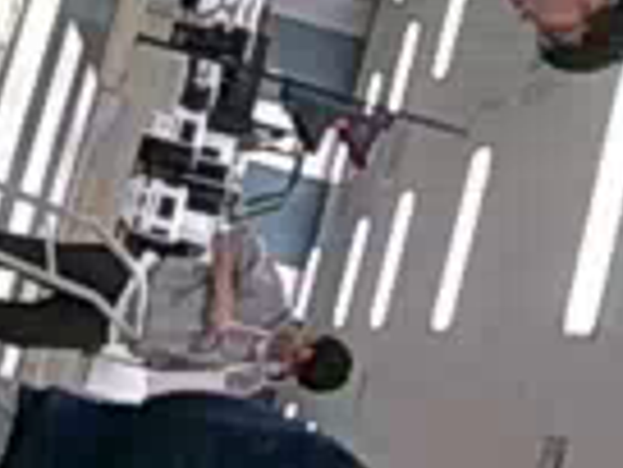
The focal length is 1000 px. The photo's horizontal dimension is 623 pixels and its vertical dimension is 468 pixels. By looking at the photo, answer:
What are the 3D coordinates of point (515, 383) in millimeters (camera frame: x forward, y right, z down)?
(5305, 1003, 756)

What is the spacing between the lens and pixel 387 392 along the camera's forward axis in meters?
8.293

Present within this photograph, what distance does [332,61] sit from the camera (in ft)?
39.655

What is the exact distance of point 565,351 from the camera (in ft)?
15.695

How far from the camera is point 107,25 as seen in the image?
6.398 meters

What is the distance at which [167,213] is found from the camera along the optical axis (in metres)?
9.530

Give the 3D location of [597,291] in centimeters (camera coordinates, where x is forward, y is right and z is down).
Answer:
(454.9, 120.5, 24.5)

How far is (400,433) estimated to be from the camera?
7.417 m

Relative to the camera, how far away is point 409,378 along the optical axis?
759.6 centimetres

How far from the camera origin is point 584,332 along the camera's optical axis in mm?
4523

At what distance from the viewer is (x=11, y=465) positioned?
1.393 metres

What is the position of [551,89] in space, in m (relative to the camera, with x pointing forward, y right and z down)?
(6.210, 1.394, -0.867)
